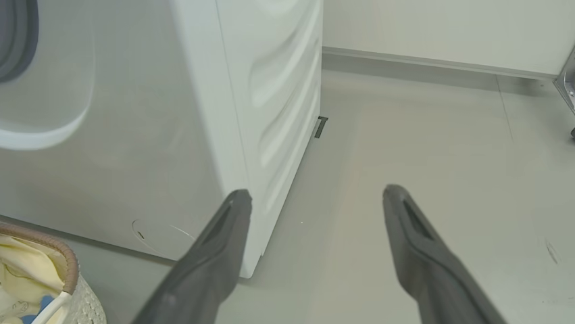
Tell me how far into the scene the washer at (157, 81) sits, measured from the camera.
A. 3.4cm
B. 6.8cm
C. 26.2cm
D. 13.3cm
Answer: C. 26.2cm
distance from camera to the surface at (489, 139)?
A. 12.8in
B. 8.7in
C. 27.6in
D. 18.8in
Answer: C. 27.6in
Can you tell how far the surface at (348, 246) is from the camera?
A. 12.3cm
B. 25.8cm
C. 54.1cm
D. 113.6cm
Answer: C. 54.1cm
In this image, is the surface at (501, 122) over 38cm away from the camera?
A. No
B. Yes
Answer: B. Yes
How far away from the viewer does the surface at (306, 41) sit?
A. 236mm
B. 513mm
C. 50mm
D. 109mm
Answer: B. 513mm
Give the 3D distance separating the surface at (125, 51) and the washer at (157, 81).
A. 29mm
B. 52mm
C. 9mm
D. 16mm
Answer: A. 29mm
